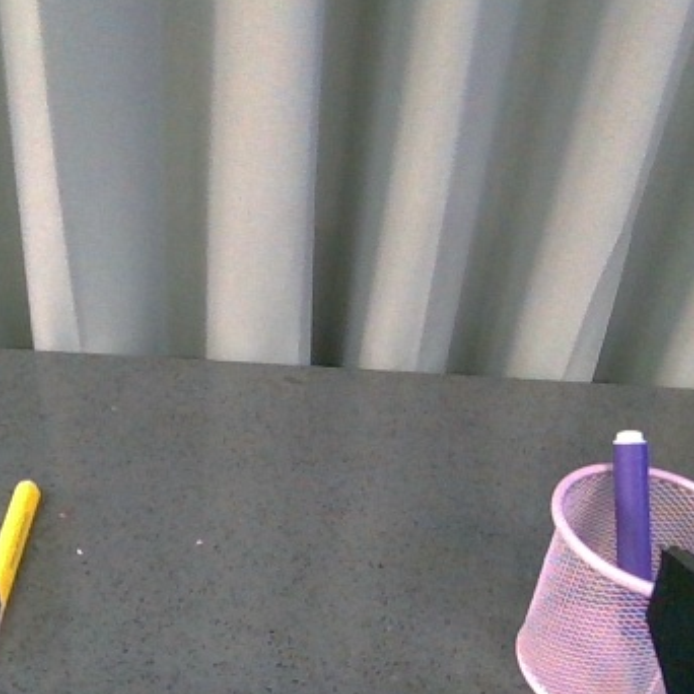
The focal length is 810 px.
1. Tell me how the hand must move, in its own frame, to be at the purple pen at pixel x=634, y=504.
170 millimeters to the right, 151 millimeters down, 218 millimeters forward
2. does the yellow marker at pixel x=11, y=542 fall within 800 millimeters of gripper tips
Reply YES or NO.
YES
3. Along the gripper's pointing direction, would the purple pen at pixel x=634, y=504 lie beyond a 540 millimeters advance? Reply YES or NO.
NO
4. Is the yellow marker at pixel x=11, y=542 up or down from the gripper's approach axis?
down
